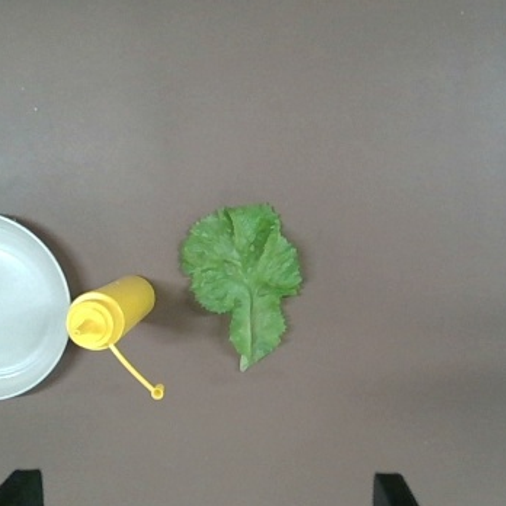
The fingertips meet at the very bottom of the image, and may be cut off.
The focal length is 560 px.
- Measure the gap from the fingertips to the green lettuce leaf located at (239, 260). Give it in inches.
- 16.2 inches
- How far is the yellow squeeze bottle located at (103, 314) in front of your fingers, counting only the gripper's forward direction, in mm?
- 284 millimeters
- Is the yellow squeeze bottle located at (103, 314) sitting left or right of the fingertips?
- left
